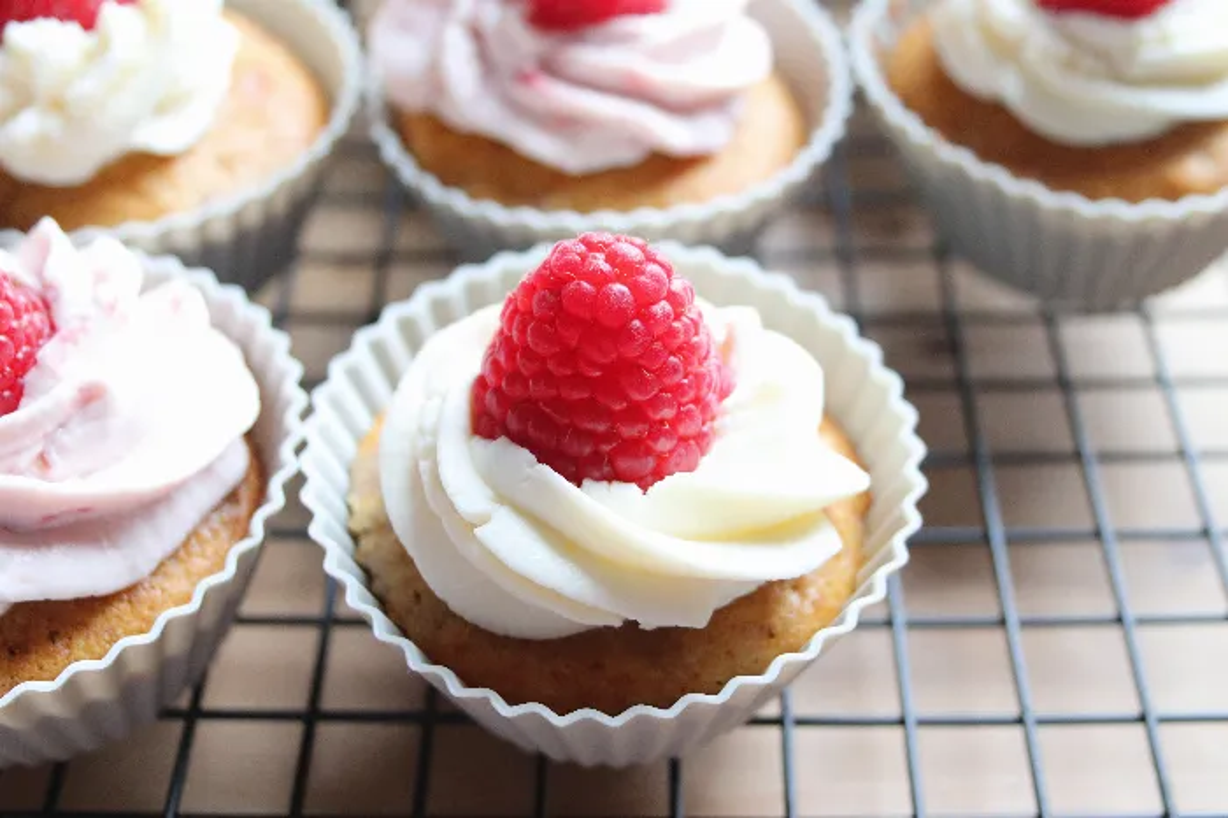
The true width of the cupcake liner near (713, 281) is 7 cm.
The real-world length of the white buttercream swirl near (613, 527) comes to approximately 5 cm.
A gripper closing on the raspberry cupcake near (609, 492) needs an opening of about 7 cm.
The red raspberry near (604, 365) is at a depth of 21 cm.
